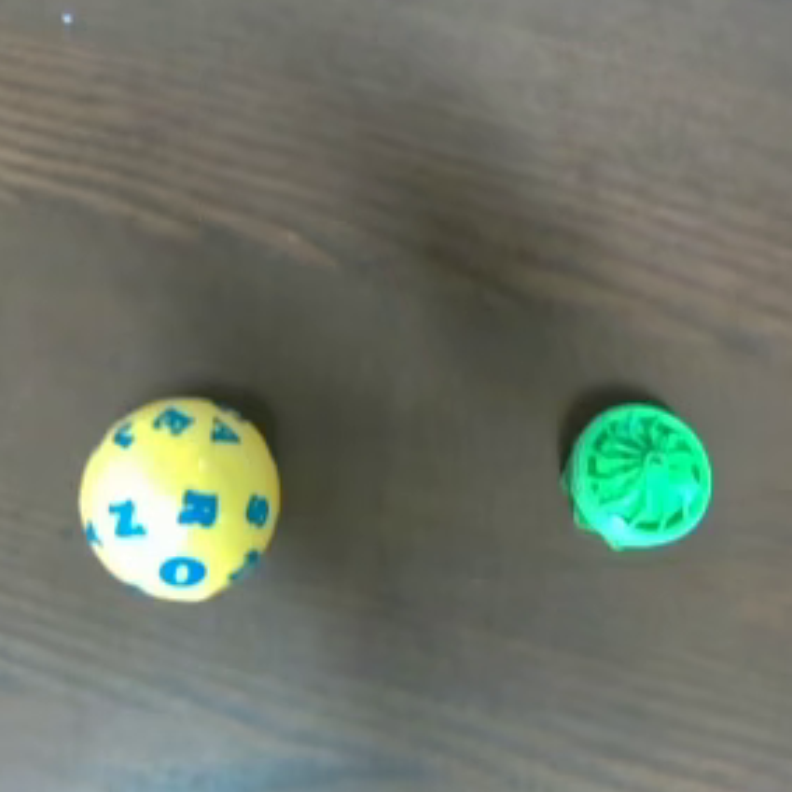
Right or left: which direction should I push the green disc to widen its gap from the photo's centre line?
Right
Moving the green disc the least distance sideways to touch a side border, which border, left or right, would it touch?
Right
